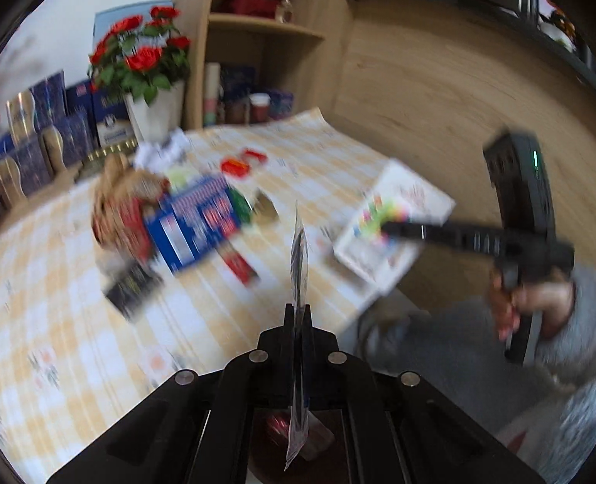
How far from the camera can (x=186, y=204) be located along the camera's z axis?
0.799ft

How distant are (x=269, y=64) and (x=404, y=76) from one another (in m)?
0.546

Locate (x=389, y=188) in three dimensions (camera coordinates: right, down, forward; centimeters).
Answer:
(8.3, -4.9, 20.2)

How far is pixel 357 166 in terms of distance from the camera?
22.64 inches

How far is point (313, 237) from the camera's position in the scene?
355 mm

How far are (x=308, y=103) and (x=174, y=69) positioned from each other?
1.644ft

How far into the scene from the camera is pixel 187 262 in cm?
26.1

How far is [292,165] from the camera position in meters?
0.510

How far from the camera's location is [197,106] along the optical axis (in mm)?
506

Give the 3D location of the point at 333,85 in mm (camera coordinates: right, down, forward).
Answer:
(133, -583, 738)

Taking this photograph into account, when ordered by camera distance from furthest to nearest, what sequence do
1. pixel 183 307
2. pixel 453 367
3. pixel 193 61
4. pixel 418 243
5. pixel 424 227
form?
pixel 193 61, pixel 453 367, pixel 183 307, pixel 418 243, pixel 424 227

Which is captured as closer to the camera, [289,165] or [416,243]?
[416,243]

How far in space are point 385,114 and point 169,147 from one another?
2.269 ft

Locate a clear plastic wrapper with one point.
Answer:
[299, 255]

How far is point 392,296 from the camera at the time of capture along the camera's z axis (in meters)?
0.911

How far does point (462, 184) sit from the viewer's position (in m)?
0.591

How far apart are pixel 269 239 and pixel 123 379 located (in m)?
0.264

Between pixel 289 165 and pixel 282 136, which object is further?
pixel 282 136
